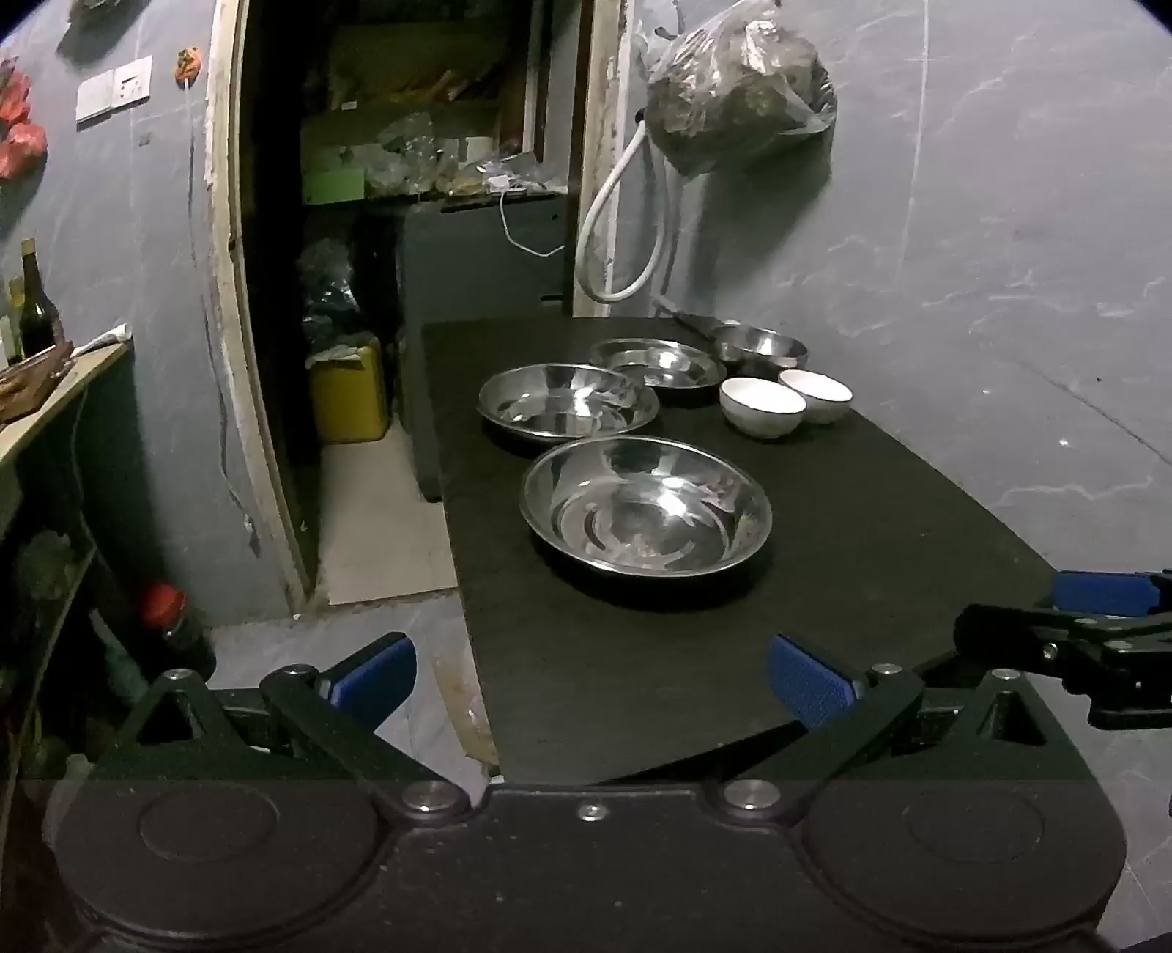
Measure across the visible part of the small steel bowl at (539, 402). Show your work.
True size ≈ 16.1 cm
Edge pixels: (478, 403), (658, 403)
Size in the image = 658 - 478 = 180 px
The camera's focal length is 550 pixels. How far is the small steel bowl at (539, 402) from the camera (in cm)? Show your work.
Depth = focal length · true size / size in the image = 550 · 16.1 / 180 = 49.2 cm
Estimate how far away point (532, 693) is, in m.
0.252
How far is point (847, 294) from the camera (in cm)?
59.4
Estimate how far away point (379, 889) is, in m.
0.041
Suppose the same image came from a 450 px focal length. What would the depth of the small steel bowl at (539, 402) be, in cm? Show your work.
Depth = focal length · true size / size in the image = 450 · 16.1 / 180 = 40.3 cm
